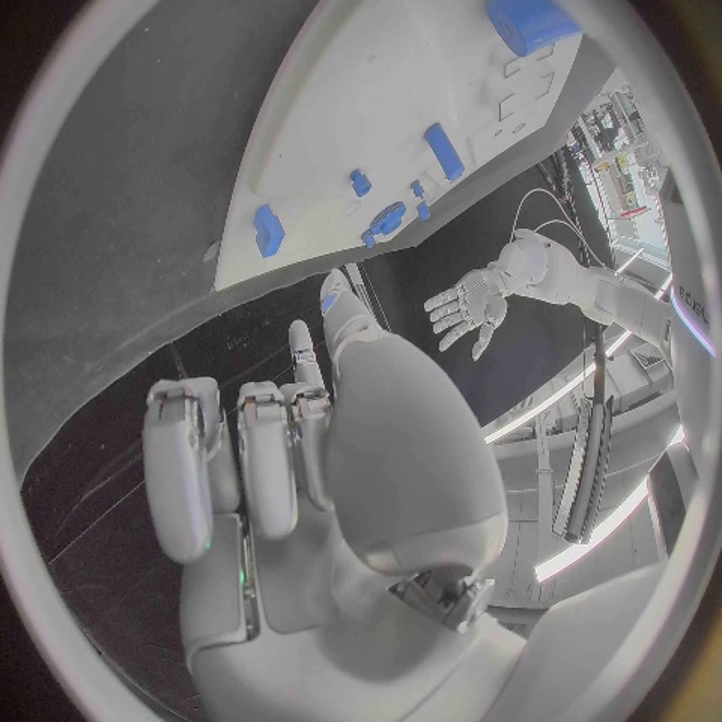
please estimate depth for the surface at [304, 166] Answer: 9.5 centimeters
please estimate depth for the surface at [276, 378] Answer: 70.5 centimeters
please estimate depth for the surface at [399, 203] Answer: 25.7 centimeters
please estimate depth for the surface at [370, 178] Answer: 15.0 centimeters
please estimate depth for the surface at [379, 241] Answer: 39.1 centimeters
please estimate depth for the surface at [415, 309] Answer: 108.9 centimeters
